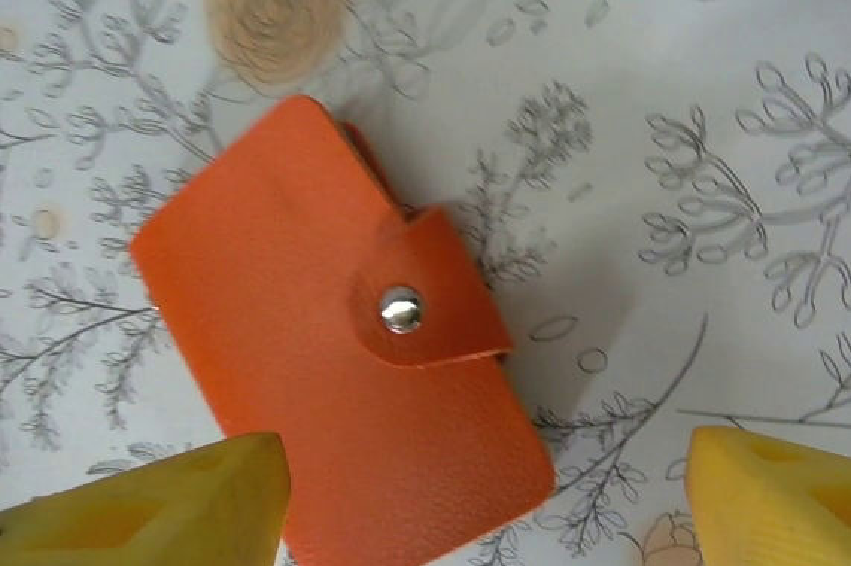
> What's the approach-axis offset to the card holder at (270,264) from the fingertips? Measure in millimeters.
That'd be 47 millimeters.
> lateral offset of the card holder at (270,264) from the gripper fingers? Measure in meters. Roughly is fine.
0.05 meters to the left, roughly.
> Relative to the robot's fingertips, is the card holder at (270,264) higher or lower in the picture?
The card holder at (270,264) is higher in the picture.
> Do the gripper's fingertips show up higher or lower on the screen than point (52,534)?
In the picture, the gripper's fingertips appear higher than point (52,534).
